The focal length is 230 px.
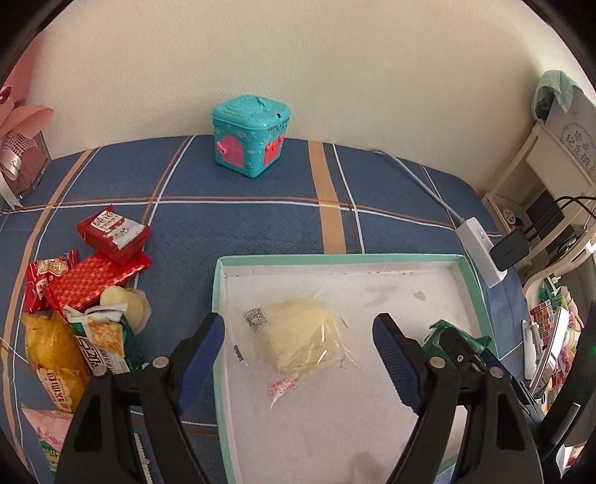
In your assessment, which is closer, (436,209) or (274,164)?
(274,164)

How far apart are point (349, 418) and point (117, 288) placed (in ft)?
0.725

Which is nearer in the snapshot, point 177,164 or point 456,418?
point 456,418

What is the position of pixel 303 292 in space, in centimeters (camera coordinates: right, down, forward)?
(0.6, 3.3, 20.8)

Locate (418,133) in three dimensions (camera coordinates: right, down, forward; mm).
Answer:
(228, -230, 342)

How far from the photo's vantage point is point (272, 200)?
258 mm

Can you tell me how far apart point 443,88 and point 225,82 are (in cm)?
36.1

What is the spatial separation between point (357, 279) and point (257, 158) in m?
0.179

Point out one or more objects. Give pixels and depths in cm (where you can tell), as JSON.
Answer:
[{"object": "teal toy box", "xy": [250, 136], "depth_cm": 22.3}, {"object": "clear-wrapped yellow cake", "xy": [298, 341]}]

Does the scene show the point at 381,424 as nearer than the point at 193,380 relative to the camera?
No

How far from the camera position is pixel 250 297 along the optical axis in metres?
0.196

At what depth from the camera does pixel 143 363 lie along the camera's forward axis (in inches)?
5.54

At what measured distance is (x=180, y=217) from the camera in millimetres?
225

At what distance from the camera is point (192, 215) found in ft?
0.751

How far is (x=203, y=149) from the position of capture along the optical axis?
296mm

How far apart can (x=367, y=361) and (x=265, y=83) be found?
0.374 metres

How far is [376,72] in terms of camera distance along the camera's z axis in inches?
9.86

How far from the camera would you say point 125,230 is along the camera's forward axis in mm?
173
